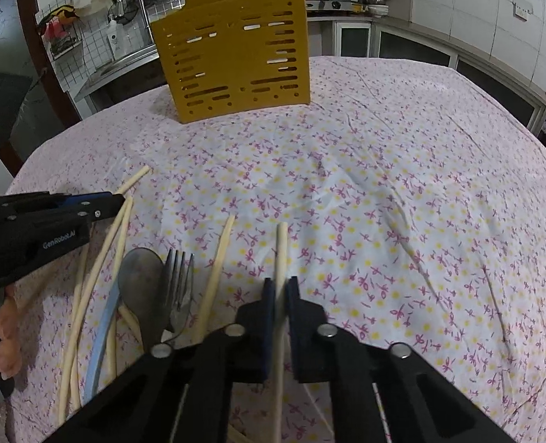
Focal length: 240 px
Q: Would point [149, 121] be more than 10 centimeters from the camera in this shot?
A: Yes
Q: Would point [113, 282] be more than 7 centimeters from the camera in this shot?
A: Yes
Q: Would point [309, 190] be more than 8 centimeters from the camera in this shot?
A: Yes
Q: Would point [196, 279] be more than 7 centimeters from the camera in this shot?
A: Yes
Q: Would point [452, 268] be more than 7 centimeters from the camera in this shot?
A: Yes
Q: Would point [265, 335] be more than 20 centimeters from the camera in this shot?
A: No
